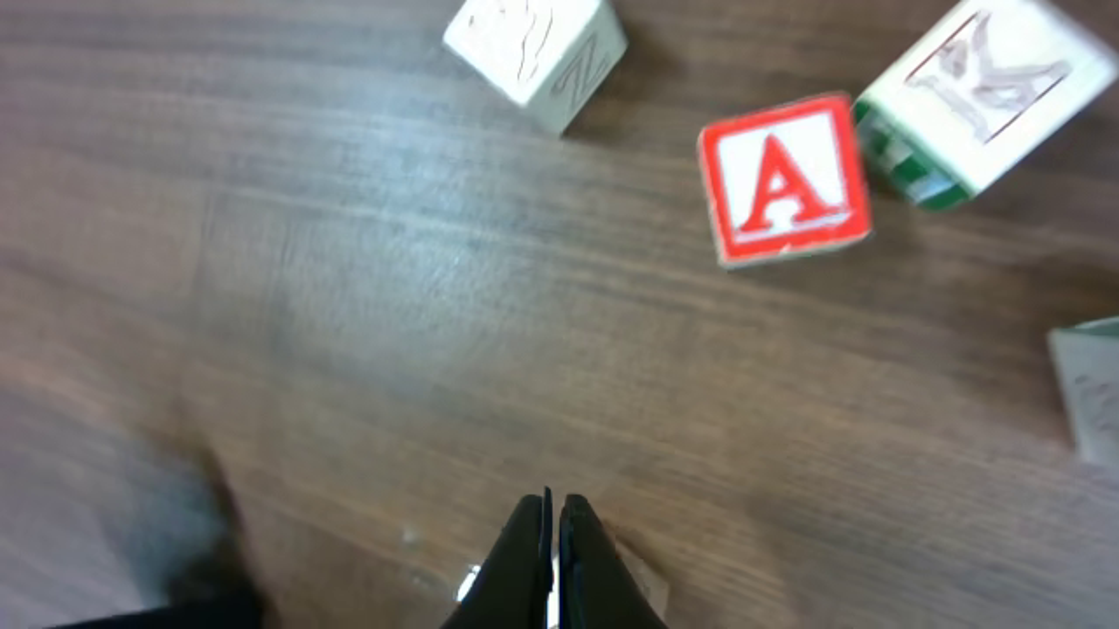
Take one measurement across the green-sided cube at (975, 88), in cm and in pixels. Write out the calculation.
Actual size ≈ 2.9 cm
Edge pixels: (926, 33), (1031, 151)
Size in pixels = √((1031 − 926)² + (151 − 33)²) = 158 px
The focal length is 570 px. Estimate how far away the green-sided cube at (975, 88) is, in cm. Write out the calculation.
Depth = focal length × actual size ÷ size in pixels = 570 × 2.9 ÷ 158 = 10.5 cm
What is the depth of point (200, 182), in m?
0.199
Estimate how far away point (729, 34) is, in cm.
14.6
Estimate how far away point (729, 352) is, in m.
0.150
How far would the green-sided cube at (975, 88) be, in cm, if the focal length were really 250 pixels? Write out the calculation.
Depth = focal length × actual size ÷ size in pixels = 250 × 2.9 ÷ 158 = 4.6 cm
